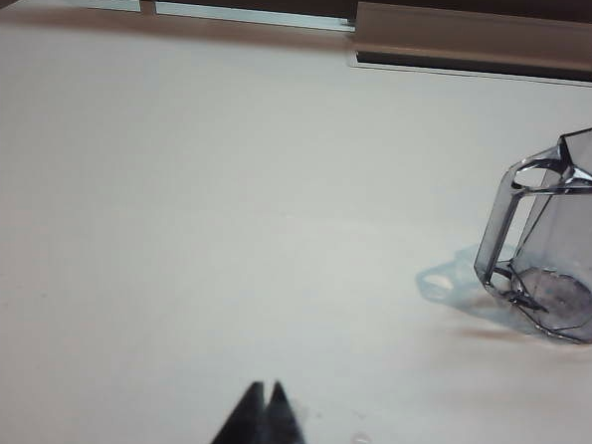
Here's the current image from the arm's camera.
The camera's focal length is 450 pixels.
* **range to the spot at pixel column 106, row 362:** 235 mm
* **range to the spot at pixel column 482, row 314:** 273 mm
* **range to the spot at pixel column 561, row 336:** 259 mm
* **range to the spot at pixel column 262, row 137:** 431 mm
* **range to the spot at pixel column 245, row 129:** 440 mm
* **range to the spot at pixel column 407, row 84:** 564 mm
